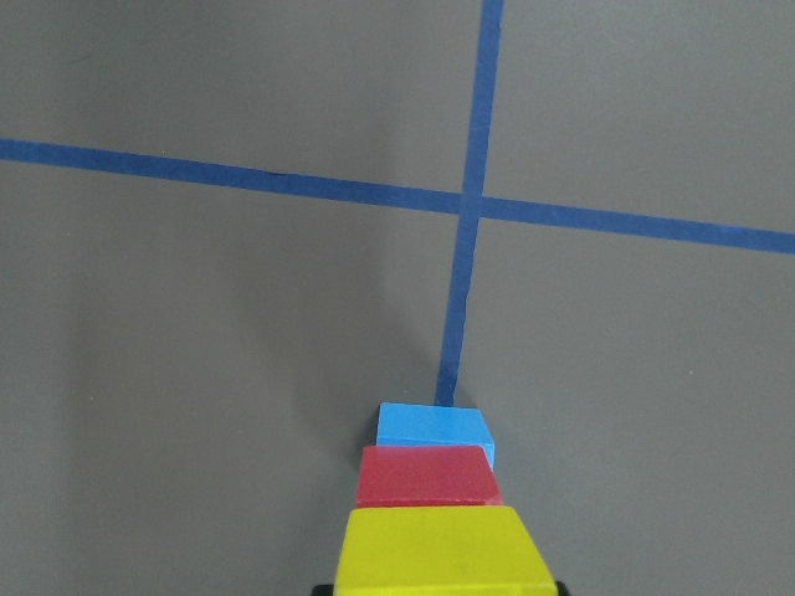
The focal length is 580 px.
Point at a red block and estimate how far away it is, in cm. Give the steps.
Position in the image: (401, 477)
Endpoints: (360, 476), (495, 476)
Apparent size = 495 - 360 = 135 px
Real size ~ 4.8 cm
Depth = focal length * real size / apparent size = 580 * 4.8 / 135 = 20.6 cm
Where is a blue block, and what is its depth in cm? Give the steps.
Position in the image: (406, 425)
Endpoints: (379, 417), (491, 439)
Apparent size = sqrt((491 - 379)**2 + (439 - 417)**2) = 114 px
Real size ~ 5.3 cm
Depth = focal length * real size / apparent size = 580 * 5.3 / 114 = 27.0 cm
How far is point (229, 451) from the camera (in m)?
0.292
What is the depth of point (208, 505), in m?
0.295
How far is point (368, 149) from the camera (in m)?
0.274
